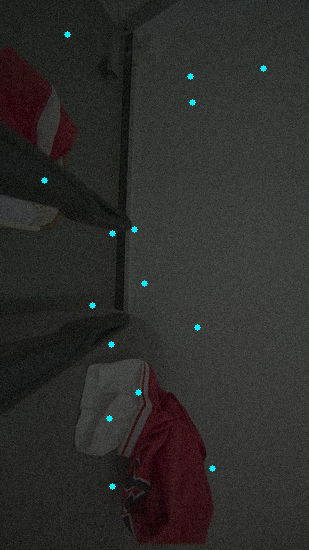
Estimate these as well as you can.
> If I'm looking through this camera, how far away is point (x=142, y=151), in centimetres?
About 81 centimeters
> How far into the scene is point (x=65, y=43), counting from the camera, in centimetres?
About 63 centimeters
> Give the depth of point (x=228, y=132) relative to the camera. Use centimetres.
About 64 centimeters
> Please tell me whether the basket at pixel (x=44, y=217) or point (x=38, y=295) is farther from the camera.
Point (x=38, y=295)
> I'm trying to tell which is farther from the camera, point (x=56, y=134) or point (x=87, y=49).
Point (x=87, y=49)
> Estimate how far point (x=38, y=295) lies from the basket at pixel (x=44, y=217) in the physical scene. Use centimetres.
About 22 centimeters
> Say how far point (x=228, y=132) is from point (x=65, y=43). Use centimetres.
About 60 centimeters
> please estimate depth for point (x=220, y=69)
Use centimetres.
About 66 centimeters
